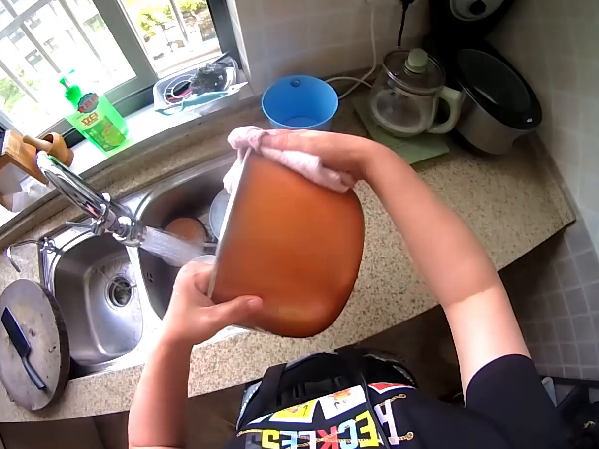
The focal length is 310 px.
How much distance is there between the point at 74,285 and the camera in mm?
714

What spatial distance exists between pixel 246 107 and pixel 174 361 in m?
0.626

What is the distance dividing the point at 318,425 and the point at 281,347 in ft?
1.127

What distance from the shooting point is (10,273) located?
0.621 metres

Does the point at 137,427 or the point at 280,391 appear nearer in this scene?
the point at 137,427

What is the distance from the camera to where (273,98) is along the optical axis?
0.670m

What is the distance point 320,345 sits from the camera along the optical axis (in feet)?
1.898

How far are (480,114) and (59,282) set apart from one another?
1207mm

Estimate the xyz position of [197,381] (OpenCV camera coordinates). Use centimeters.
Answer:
(-21.1, 32.8, 54.8)

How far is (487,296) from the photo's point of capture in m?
0.265

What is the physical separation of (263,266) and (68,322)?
0.716 m

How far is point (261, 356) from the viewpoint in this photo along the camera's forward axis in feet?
1.876

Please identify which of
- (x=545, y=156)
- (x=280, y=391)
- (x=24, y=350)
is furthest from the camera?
(x=545, y=156)

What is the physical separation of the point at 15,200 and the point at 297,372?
962mm

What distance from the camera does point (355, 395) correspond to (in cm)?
26.6

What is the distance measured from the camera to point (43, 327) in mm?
539

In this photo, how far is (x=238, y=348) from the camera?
57.4 cm

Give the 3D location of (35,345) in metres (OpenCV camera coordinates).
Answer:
(-0.694, 0.308, 0.523)

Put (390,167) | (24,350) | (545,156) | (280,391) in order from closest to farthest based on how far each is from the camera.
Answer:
(390,167) < (280,391) < (24,350) < (545,156)

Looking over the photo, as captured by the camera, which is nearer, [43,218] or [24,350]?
[24,350]

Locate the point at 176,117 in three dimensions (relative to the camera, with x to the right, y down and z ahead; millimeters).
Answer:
(-286, -257, 649)

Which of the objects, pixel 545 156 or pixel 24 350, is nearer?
pixel 24 350

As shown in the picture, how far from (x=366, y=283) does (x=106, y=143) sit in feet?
2.257
